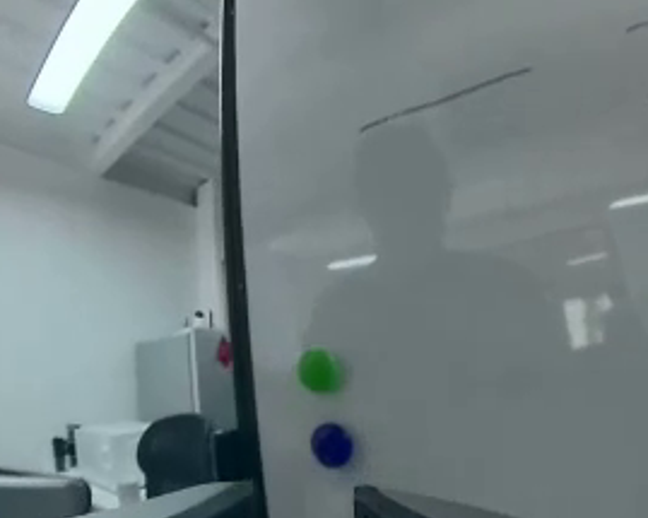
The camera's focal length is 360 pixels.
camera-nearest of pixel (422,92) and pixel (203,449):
pixel (422,92)
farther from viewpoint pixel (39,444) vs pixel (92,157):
pixel (92,157)
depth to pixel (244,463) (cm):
25.2
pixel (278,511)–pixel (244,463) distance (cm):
4.6
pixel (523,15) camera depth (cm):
22.5
